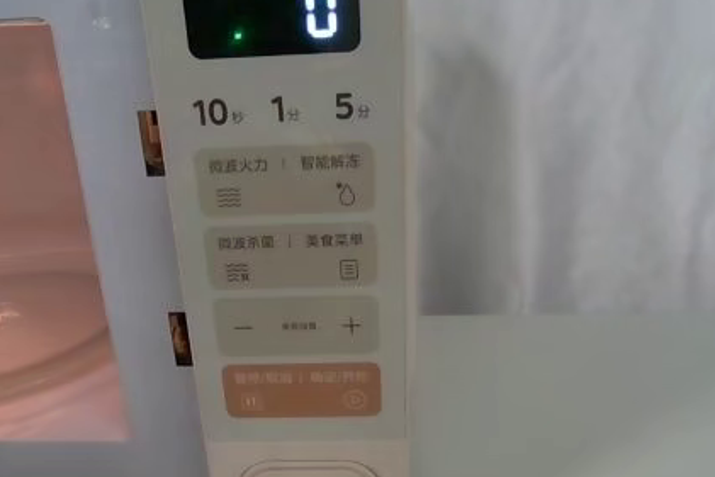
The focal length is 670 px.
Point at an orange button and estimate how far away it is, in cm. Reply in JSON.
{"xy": [258, 391], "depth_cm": 25.2}
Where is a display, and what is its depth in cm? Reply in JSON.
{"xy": [281, 12], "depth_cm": 20.0}
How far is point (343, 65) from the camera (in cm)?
20.6
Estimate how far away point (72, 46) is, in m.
0.21
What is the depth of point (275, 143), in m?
0.22
